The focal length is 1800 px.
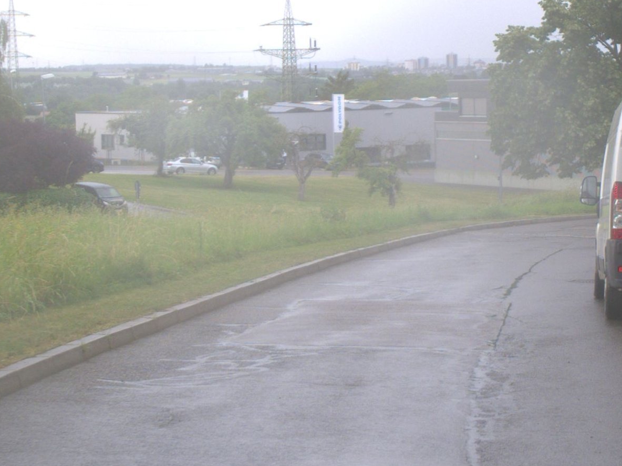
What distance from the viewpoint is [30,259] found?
19.5 metres

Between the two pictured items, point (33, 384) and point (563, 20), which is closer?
point (33, 384)

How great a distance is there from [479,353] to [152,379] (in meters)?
3.53

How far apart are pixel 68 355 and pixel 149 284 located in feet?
25.3

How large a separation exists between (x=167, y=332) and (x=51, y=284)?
5.15 feet

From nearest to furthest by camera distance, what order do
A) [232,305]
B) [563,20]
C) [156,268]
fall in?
[232,305], [156,268], [563,20]

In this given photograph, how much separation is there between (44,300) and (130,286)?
139 inches

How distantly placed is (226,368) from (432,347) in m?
2.48

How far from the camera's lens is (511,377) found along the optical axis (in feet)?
45.9

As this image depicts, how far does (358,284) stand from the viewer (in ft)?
83.6

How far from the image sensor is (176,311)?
731 inches

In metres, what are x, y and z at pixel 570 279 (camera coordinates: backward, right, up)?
(-26.79, 3.85, -0.69)

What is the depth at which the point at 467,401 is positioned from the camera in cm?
1255

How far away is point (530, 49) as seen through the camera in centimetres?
6553

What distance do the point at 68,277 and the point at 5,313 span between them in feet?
7.91

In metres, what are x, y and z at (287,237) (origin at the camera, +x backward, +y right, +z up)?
(-31.69, -0.42, -0.08)

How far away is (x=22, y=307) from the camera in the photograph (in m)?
17.1

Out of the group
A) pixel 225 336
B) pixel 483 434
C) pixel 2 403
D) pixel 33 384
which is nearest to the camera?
pixel 483 434

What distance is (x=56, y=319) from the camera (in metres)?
17.2

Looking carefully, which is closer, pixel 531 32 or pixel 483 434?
pixel 483 434

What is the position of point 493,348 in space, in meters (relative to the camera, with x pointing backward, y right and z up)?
(-16.30, 1.64, -1.03)

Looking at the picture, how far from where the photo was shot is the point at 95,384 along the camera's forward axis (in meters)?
13.2

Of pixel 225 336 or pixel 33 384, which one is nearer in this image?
pixel 33 384
